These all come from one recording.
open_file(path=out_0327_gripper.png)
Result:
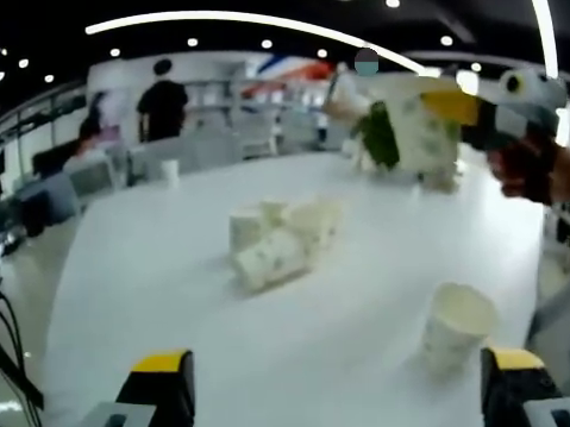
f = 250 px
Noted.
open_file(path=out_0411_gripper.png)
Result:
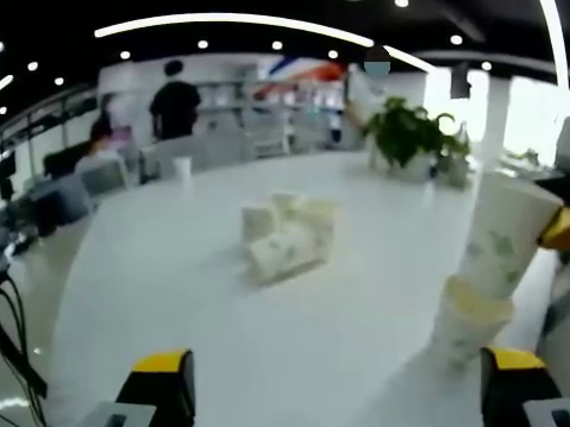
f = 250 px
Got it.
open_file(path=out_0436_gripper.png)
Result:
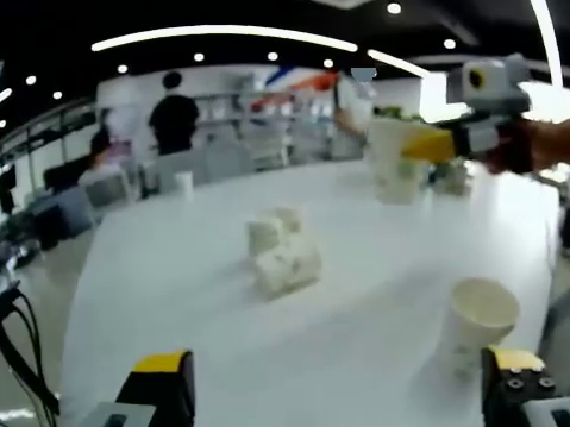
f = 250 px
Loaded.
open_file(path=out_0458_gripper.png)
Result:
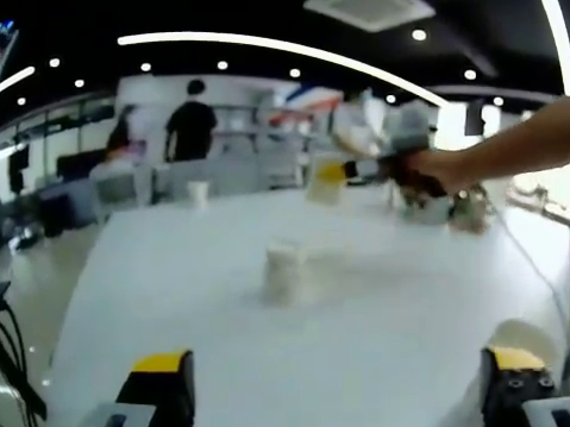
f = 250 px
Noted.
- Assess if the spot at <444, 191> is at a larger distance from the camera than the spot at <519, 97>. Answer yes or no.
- no
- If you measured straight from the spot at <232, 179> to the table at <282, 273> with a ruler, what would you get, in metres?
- 0.856 m or so.
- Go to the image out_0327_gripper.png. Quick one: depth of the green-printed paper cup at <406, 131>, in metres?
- It's about 0.188 m away.
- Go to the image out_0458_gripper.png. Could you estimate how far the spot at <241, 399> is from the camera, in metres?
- Somewhere near 0.202 m.
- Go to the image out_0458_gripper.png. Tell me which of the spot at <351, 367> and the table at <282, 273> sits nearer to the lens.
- It's the spot at <351, 367>.
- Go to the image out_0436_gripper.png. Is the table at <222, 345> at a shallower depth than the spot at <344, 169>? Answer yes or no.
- yes
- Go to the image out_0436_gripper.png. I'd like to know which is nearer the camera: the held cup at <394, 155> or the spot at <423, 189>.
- The closer one is the held cup at <394, 155>.
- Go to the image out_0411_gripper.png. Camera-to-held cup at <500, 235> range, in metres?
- Somewhere near 0.118 m.
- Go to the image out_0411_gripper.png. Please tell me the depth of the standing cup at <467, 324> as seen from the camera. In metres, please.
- Maybe 0.141 m.
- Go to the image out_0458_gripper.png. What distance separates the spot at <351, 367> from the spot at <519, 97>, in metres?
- Around 5.129 m.
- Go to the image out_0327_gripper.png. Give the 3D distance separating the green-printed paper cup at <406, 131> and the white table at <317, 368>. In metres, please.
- It's about 0.241 m.
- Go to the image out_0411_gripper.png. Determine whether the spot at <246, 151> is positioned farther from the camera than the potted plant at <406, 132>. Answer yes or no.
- yes
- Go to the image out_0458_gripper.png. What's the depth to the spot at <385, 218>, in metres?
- Looks like 0.837 m.
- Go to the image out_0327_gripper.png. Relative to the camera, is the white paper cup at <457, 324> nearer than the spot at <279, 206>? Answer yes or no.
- yes
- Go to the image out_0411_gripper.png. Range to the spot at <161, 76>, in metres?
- It's 3.909 m away.
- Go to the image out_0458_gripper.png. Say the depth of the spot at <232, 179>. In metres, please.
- The camera is 1.141 m from the spot at <232, 179>.
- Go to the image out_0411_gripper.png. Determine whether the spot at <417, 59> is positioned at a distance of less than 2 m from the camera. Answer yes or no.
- no
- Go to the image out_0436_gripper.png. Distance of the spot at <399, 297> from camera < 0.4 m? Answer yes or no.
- yes
